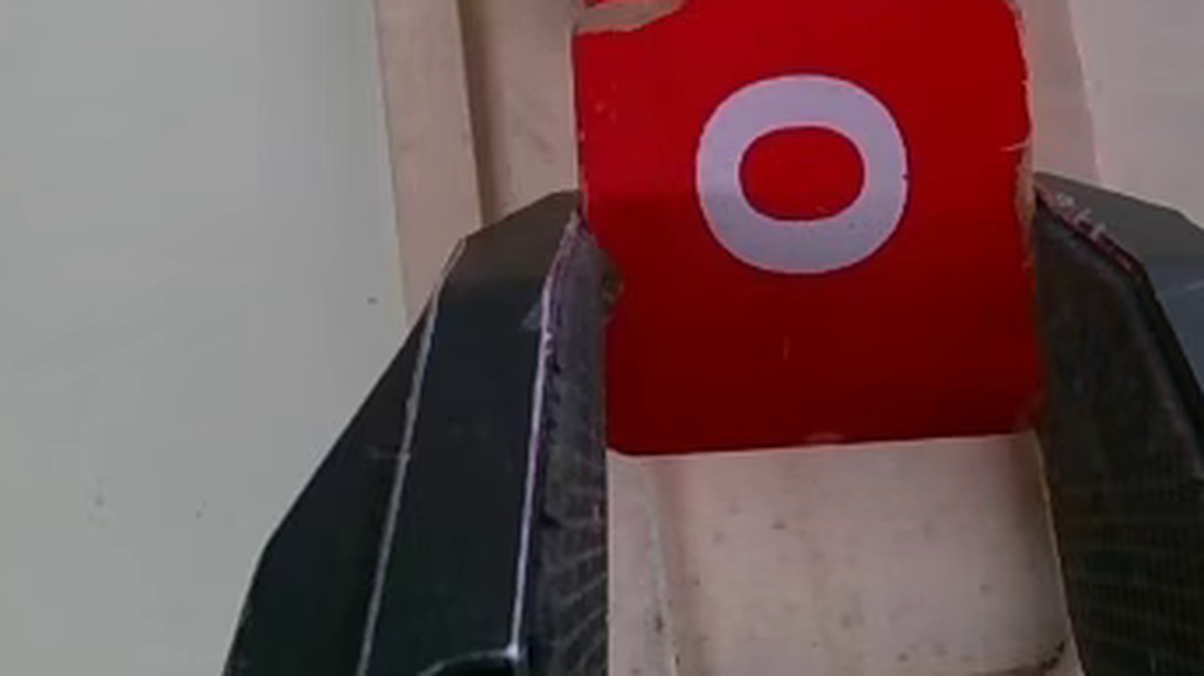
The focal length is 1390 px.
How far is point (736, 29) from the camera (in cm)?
9.5
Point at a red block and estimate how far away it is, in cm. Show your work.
Position in the image: (806, 155)
Opposite edges: (594, 229), (1027, 203)
Span in the image = sqrt((1027 - 594)^2 + (229 - 203)^2) = 434 px
Physical span ≈ 2.9 cm
Depth = focal length * physical span / span in the image = 1390 * 2.9 / 434 = 9.3 cm
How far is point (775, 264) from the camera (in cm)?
9.2
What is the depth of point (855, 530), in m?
0.108
